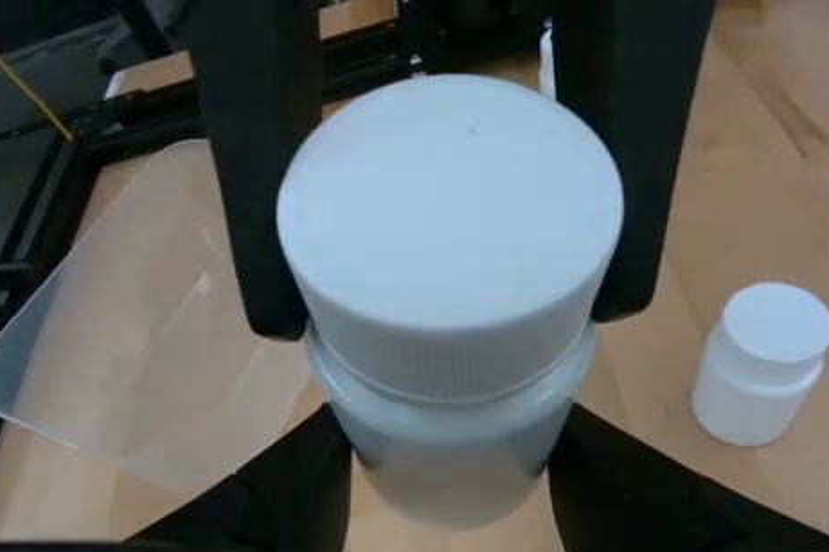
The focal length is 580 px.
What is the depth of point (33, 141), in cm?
233.4
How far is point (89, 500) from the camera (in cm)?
32.9
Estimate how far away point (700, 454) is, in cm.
25.6
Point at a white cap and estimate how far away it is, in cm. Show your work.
Position in the image: (452, 196)
Edges: (281, 238), (615, 238)
Size in pixels = 615 - 281 = 334 px
Physical size: about 3.5 cm
Distance = focal length * physical size / size in pixels = 580 * 3.5 / 334 = 6.1 cm
